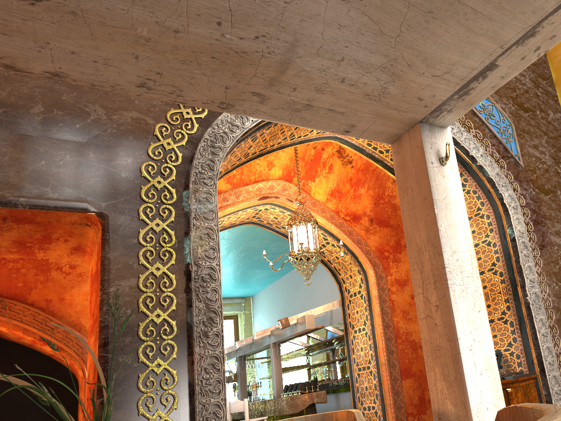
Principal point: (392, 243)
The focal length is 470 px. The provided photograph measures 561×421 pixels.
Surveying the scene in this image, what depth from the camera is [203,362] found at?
3.31 m

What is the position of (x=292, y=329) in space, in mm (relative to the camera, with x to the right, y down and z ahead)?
(-1877, 1620, 8822)

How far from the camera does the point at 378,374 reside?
805 centimetres

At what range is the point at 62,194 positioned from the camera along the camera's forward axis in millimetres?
3215

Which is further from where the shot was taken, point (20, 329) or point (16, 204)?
point (20, 329)

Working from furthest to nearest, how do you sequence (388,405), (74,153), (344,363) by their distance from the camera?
(344,363) → (388,405) → (74,153)

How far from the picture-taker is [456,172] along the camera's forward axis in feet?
7.75

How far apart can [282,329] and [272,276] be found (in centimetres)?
395

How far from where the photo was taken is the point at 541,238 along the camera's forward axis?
6.29m

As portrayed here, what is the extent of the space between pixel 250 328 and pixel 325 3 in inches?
560

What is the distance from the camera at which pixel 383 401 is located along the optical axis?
7.90 metres

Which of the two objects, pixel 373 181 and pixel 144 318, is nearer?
pixel 144 318

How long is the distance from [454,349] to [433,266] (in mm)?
392

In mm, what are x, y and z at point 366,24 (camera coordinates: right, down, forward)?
(-111, -814, 1731)

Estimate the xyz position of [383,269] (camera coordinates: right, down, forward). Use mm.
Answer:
(-172, 469, 8610)

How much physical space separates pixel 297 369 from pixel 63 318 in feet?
20.1

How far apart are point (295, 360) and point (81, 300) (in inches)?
267

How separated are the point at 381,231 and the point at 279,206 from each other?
1994 mm

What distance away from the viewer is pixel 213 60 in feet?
5.48

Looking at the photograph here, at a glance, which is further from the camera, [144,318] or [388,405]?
[388,405]

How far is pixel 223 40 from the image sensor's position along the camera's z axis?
160 centimetres

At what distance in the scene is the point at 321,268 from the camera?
11.2m

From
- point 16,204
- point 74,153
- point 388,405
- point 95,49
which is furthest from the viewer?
point 388,405
